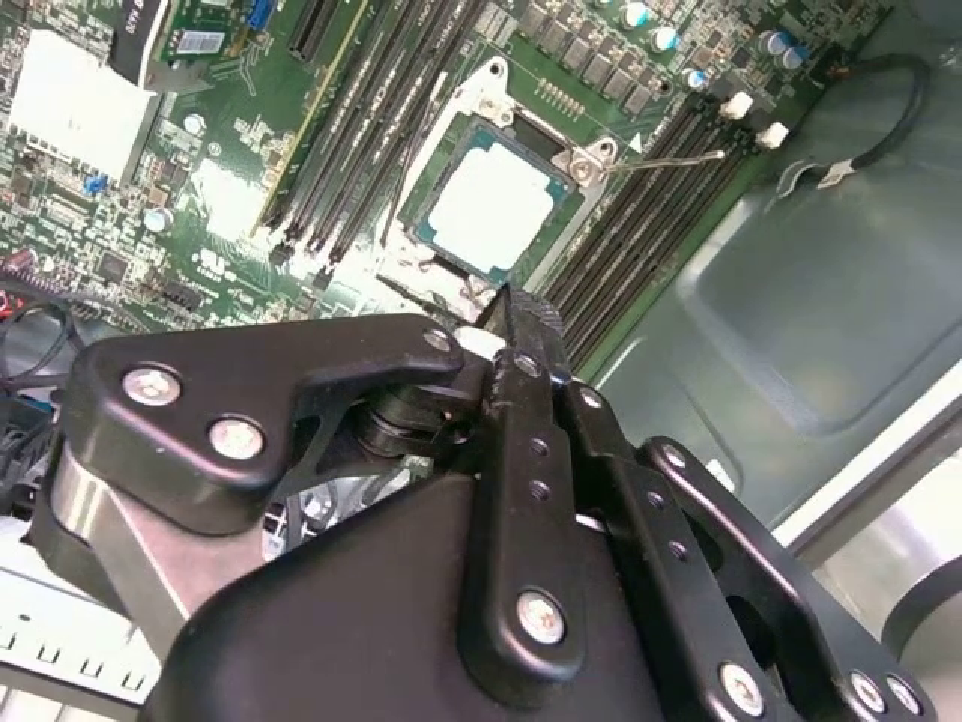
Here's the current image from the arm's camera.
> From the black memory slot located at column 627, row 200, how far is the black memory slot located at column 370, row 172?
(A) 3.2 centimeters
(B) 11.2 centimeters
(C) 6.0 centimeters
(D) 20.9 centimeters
B
